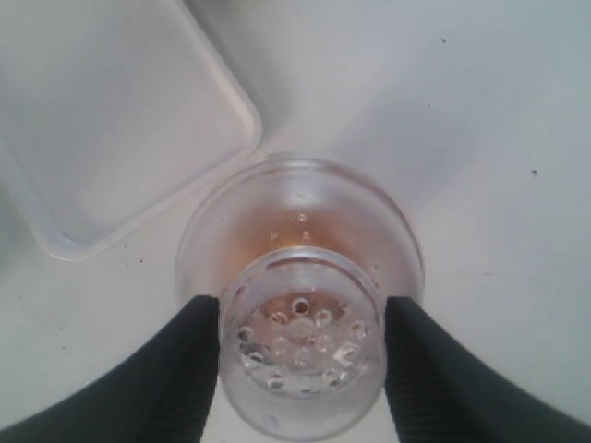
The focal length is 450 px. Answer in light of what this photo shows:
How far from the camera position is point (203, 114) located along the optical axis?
0.35 m

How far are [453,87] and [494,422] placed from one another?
339 mm

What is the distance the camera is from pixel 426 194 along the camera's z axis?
0.35m

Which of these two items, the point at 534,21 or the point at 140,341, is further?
the point at 534,21

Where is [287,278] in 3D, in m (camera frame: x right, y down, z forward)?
(-0.002, 0.022, 0.128)

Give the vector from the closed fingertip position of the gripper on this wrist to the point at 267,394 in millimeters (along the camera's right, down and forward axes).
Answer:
(-9, 20, 2)

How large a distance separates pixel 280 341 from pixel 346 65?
28.7 centimetres

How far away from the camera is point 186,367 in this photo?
8.8 centimetres

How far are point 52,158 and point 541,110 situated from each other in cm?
38.0

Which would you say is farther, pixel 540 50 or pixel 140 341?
pixel 540 50

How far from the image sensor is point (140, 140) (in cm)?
34.9

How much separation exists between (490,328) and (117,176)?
0.993ft

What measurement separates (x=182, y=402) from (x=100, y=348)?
281 millimetres

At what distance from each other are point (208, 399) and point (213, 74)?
29.5 cm

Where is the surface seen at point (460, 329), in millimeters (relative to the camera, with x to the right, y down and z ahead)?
(124, 96, 342)

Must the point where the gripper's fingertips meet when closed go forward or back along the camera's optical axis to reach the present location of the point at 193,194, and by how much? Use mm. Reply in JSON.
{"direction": "forward", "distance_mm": 229}

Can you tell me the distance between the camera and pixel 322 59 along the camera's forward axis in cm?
36.6

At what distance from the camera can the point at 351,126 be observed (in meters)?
0.36

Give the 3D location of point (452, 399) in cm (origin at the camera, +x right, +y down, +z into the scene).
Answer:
(2.5, 3.2, 7.3)

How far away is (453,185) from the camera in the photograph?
13.98 inches

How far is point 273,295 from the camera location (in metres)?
0.12

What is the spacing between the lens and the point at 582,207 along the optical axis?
0.35 metres

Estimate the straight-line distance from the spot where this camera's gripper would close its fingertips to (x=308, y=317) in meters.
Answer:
0.006

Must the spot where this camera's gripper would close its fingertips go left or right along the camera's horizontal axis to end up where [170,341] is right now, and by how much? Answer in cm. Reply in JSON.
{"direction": "left", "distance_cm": 2.6}
